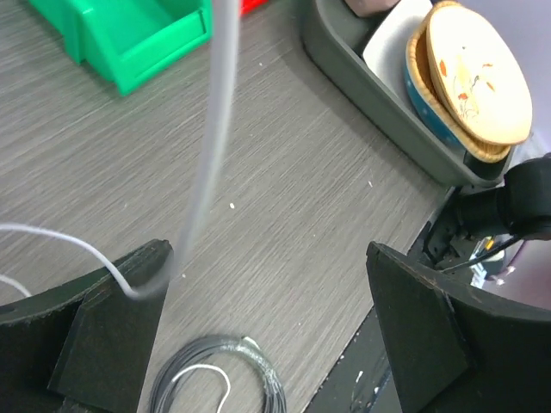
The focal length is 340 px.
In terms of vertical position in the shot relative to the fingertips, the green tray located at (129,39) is further up.
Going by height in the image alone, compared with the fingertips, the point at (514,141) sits higher.
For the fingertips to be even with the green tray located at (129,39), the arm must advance 247 millimetres.
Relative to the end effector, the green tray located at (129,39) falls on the left.
